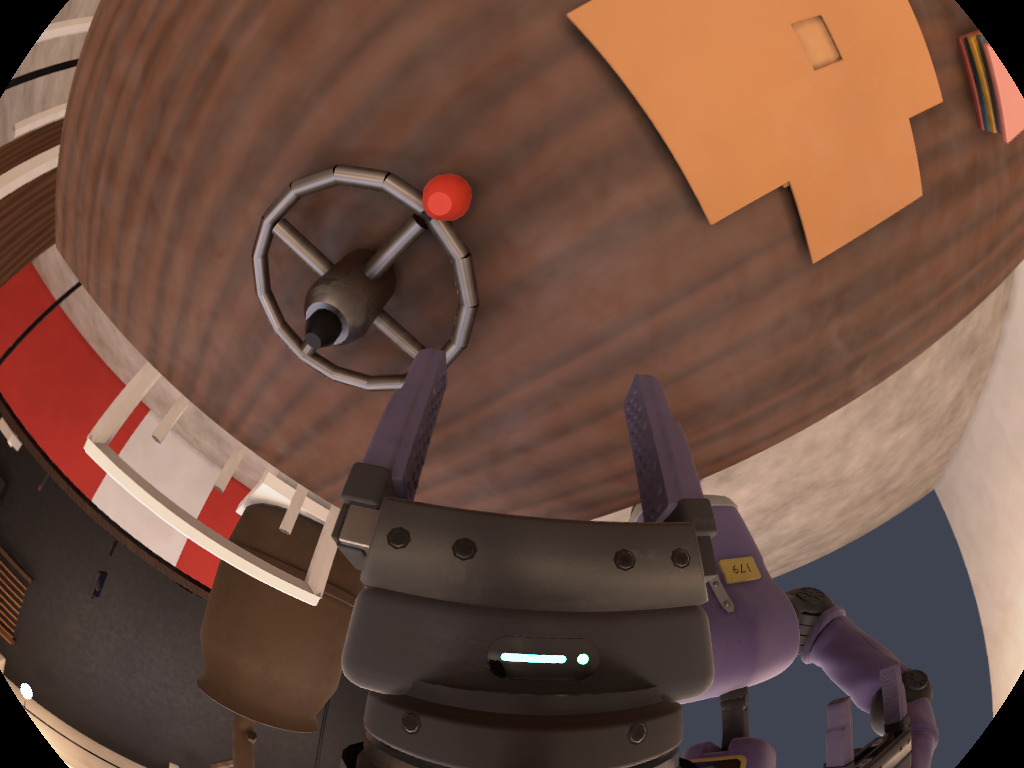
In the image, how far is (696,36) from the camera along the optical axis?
0.097 meters

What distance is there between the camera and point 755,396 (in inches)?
10.47

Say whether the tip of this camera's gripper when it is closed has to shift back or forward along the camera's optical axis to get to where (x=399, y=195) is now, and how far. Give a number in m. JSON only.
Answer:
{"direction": "forward", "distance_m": 0.023}

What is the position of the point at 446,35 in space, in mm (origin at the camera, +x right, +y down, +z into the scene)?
(-34, -182, 118)

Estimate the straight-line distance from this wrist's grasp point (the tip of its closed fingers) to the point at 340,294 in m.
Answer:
0.116

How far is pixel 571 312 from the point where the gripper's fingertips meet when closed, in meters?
0.114

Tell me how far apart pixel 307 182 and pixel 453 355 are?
0.452ft

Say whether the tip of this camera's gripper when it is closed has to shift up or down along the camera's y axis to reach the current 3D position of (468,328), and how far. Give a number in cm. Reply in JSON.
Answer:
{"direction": "up", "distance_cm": 3.1}

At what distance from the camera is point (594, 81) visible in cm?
13.3

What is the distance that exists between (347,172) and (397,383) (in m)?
0.144

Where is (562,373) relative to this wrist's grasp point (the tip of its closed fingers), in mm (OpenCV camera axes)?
(28, -6, 136)

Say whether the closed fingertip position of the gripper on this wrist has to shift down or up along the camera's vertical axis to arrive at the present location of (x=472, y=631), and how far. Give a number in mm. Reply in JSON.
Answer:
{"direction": "down", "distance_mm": 44}

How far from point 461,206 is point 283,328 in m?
0.159

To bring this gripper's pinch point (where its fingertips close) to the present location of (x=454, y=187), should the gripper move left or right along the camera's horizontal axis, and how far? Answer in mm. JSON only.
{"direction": "left", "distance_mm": 38}

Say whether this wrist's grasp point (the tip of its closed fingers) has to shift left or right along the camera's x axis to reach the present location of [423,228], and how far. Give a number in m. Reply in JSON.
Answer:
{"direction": "left", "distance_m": 0.056}

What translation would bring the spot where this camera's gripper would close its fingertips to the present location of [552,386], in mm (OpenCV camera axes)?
(21, 4, 145)

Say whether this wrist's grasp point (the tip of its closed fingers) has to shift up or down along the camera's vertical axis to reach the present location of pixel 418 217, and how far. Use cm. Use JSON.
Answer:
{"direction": "up", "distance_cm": 8.6}

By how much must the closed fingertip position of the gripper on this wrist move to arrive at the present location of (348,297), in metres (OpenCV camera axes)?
(-0.097, -0.044, 0.039)

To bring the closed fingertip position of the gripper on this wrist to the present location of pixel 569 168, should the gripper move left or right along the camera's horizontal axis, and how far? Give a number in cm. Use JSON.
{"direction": "right", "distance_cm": 2.1}

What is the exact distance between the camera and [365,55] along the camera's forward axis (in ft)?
0.402
